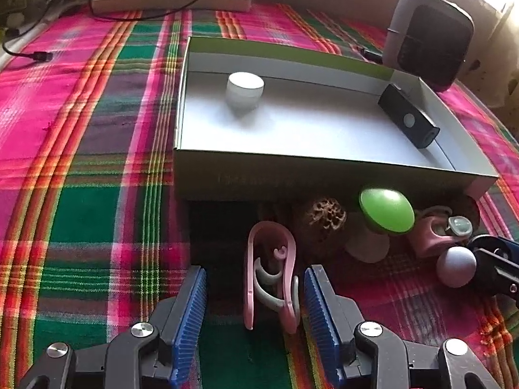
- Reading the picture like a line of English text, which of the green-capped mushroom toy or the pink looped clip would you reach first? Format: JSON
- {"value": "the pink looped clip"}
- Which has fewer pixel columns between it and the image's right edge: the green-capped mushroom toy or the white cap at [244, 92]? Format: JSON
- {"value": "the green-capped mushroom toy"}
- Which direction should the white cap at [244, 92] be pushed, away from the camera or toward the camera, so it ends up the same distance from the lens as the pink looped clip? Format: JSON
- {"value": "toward the camera"}
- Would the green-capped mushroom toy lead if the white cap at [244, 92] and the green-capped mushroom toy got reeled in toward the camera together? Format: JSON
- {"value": "yes"}
